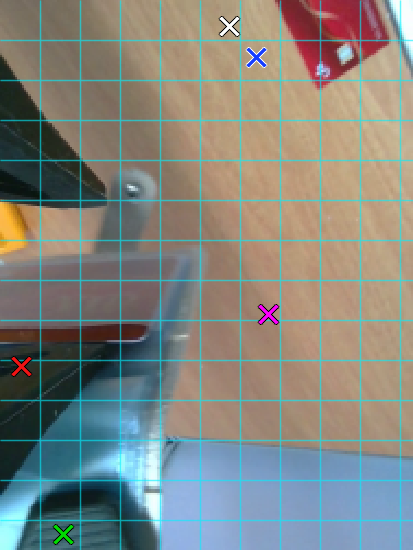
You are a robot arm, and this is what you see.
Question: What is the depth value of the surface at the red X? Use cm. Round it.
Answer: About 8 centimeters

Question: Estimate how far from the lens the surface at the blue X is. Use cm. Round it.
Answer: About 27 centimeters

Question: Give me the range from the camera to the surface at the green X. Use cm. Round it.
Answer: About 6 centimeters

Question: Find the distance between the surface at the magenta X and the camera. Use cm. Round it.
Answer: About 42 centimeters

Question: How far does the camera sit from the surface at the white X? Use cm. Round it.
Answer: About 26 centimeters

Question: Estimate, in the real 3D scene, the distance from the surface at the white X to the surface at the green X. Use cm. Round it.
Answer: About 32 centimeters

